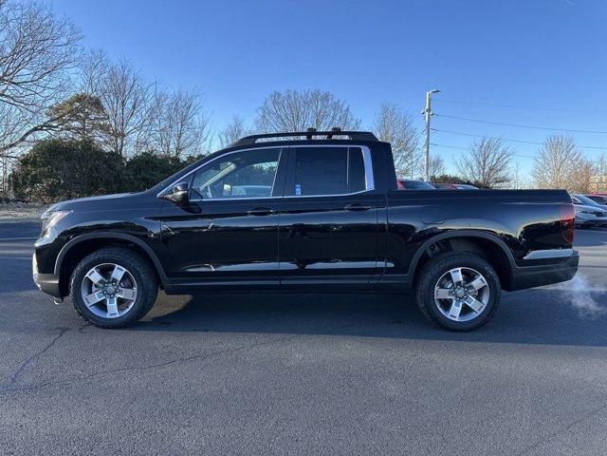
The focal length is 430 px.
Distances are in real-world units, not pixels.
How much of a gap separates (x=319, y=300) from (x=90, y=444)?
3.51m

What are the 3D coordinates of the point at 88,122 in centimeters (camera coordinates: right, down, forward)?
(-1135, -559, 2280)

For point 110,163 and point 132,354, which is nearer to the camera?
point 132,354

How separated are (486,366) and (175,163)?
2417cm

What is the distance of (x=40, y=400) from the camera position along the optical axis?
3.16m

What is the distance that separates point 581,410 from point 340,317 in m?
2.54

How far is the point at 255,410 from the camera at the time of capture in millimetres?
3041

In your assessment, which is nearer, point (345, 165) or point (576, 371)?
point (576, 371)

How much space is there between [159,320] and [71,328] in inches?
35.4

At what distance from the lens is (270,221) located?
4.43 metres

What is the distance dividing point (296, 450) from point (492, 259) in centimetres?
324

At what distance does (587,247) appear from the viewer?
11.4 m

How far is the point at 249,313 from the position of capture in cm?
518

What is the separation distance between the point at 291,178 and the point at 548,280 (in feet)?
9.71

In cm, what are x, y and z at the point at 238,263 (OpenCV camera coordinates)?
(-68, 37, 451)

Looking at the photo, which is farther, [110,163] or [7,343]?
[110,163]

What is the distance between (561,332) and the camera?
461 cm

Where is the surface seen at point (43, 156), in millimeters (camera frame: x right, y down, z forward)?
(-13020, -3581, 21578)

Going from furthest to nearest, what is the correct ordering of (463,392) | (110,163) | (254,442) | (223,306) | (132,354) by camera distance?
(110,163) > (223,306) > (132,354) > (463,392) > (254,442)

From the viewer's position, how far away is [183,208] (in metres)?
4.47

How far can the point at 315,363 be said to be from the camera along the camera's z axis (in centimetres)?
381

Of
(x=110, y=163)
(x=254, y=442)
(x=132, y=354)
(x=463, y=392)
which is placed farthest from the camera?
(x=110, y=163)

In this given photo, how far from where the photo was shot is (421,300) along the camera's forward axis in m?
4.54
